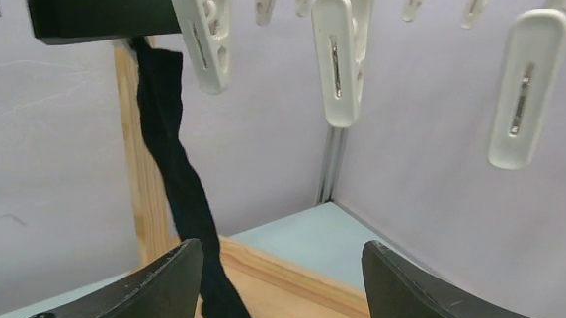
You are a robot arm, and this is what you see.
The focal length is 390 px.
- distance camera the white clip located at (203, 14)
- 18.1 cm
- quick check: the white clip located at (203, 14) left or right of the tool tip
- left
